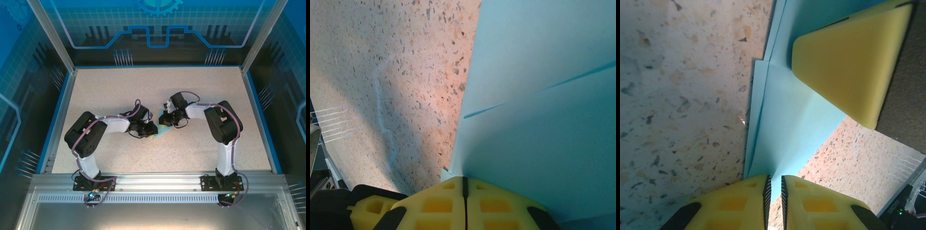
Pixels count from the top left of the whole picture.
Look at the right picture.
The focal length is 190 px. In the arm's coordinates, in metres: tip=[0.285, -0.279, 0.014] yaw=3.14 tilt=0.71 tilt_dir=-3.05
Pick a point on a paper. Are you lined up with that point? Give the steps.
Paper: pixel (787, 115)
Spot straight below the gripper: (770, 178)
Offset right in the image ≈ 0.011 m
Offset up in the image ≈ 0.033 m
Image right, in the arm's axes = (cos(yaw), sin(yaw)) = (cos(3.14), sin(3.14)) = (-1.000, 0.002)
Image up, in the arm's axes = (-sin(yaw), cos(yaw)) = (-0.002, -1.000)
Move = offset right × image right + offset up × image up = 0.011 × (-1.000, 0.002) + 0.033 × (-0.002, -1.000) = (-0.011, -0.033) m
New position = tip + move = (0.285, -0.279) + (-0.011, -0.033) = (0.274, -0.312) m
Length of the move = √((-0.011)² + (-0.033)²) = 0.035 m
Lined up (within 0.02 m)? 0.035 ≥ 0.02, so no
